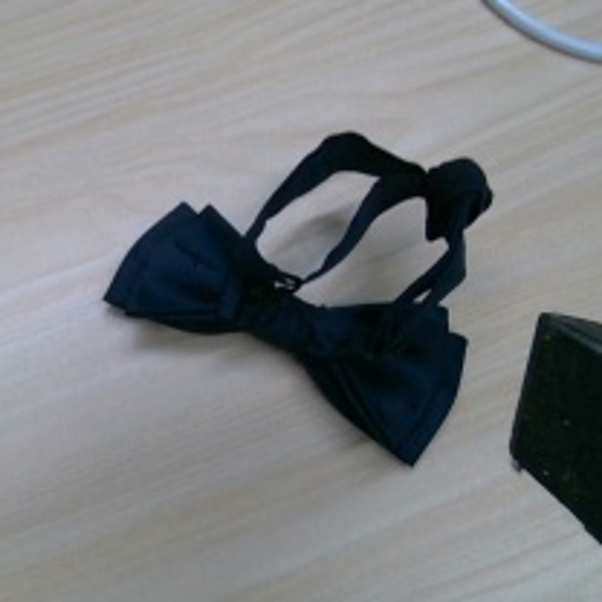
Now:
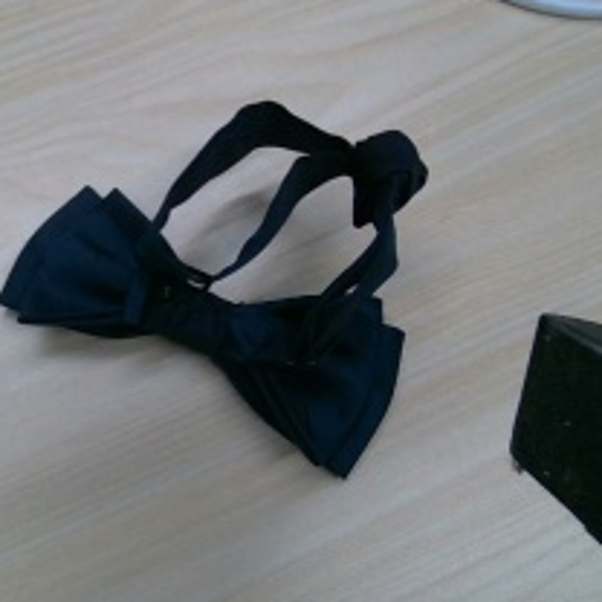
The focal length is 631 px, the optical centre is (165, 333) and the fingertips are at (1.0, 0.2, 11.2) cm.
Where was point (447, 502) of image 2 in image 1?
[506, 492]
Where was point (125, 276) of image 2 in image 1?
[220, 279]
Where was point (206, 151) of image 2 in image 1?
[296, 173]
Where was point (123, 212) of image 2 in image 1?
[215, 225]
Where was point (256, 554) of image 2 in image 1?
[328, 531]
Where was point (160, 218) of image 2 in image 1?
[256, 228]
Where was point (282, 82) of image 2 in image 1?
[356, 117]
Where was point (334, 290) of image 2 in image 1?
[406, 297]
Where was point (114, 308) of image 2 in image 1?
[210, 306]
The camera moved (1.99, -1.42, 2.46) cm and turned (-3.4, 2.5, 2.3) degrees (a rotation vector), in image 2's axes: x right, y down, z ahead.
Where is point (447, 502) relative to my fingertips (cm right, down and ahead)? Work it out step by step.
Same point in image 1: (506, 492)
Lens distortion: small
With the camera's turn undone = (506, 492) rotated by (3.4, -2.5, -2.3) degrees = (472, 437)
Parallax in y = 437 − 502 = -65 px
Pixels from centre = 437 − 333 = 104 px
Depth = (focal length × move down − pixels from centre × move ahead) / parallax = (631 × (-1.42) − 104 × 2.46) / (-65) = (-896.02 − 255.84) / (-65) = -1151.86 / (-65) = 17.7 cm
Right of the camera = (x − centre x) × depth / focal length = (447 − 165) × 17.7 / 631 = 7.9 cm
Down from the camera = (y − centre y) × depth / focal length = (502 − 333) × 17.7 / 631 = 4.7 cm
From the fingertips = (right, down, depth) − fingertips = (7.9, 4.7, 17.7) − (1.0, 0.2, 11.2) = (6.9, 4.5, 6.5) cm
Is that point where the fingertips would close? no
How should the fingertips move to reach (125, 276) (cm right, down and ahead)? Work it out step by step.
Same point in image 1: (220, 279)
Lens distortion: small
With the camera's turn undone = (220, 279) rotated by (3.4, -2.5, -2.3) degrees = (190, 240)
Parallax in x = 190 − 125 = 65 px
Pixels from centre = 190 − 165 = 25 px
Depth = (focal length × move right − pixels from centre × move ahead) / parallax = (631 × 1.99 − 25 × 2.46) / 65 = (1255.69 − 61.5) / 65 = 1194.19 / 65 = 18.4 cm
Right of the camera = (x − centre x) × depth / focal length = (125 − 165) × 18.4 / 631 = -1.2 cm
Down from the camera = (y − centre y) × depth / focal length = (276 − 333) × 18.4 / 631 = -1.7 cm
From the fingertips = (right, down, depth) − fingertips = (-1.2, -1.7, 18.4) − (1.0, 0.2, 11.2) = (-2.2, -1.9, 7.2) cm
Is that point where the fingertips would close? no
